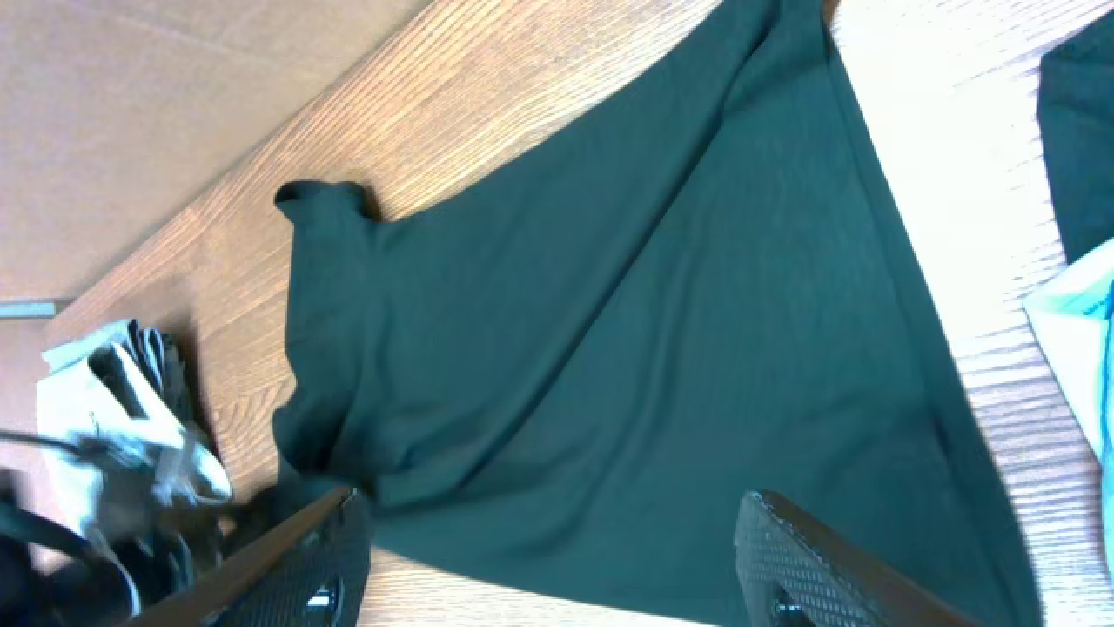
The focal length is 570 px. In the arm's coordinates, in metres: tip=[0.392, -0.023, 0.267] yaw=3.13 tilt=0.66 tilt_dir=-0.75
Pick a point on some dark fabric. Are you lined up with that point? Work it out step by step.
Dark fabric: pixel (624, 342)
Where the gripper would land, going straight down: (784, 370)
Error right in the picture ~ -0.103 m
Error up in the picture ~ 0.014 m
Picture right, in the arm's axes = (cos(yaw), sin(yaw)) = (cos(3.13), sin(3.13)) = (-1.000, 0.012)
Picture up, in the arm's axes = (-sin(yaw), cos(yaw)) = (-0.012, -1.000)
Move = error right * picture right + error up * picture up = -0.103 * (-1.000, 0.012) + 0.014 * (-0.012, -1.000) = (0.103, -0.015) m
Target = tip + move = (0.392, -0.023) + (0.103, -0.015) = (0.495, -0.038) m
Length of the move = sqrt(0.103**2 + (-0.015)**2) = 0.104 m
Lined up (within 0.02 m)? 0.104 >= 0.02, so no
